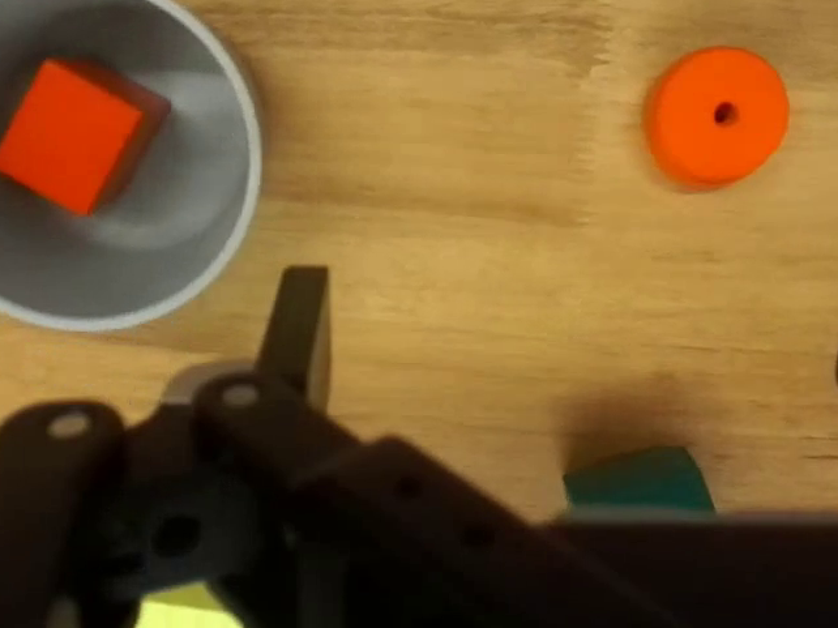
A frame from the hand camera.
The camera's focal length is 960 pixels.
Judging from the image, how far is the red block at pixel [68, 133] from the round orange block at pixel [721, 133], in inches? 6.9in
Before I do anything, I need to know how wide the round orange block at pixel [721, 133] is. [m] 0.040m
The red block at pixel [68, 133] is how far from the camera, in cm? 24.4cm
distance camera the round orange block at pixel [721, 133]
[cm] 26.5cm
